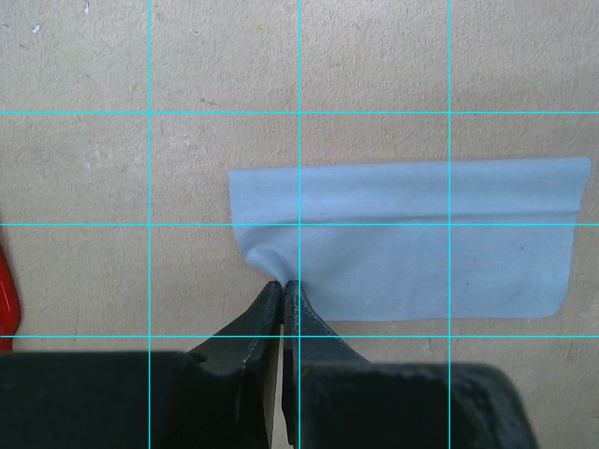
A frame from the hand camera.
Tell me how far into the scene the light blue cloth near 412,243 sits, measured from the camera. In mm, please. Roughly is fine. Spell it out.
one hundred forty-eight millimetres

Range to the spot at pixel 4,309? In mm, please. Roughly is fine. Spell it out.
one hundred forty-nine millimetres

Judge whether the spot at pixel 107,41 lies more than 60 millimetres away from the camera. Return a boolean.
true

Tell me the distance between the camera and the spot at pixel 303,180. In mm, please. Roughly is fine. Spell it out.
one hundred forty-two millimetres

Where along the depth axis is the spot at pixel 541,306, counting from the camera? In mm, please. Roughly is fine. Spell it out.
one hundred fifty-six millimetres

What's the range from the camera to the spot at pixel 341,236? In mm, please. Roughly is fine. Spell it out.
one hundred forty-seven millimetres

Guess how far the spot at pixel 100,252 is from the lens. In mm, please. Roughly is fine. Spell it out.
one hundred forty-eight millimetres

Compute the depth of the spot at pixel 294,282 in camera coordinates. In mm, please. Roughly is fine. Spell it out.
one hundred forty millimetres

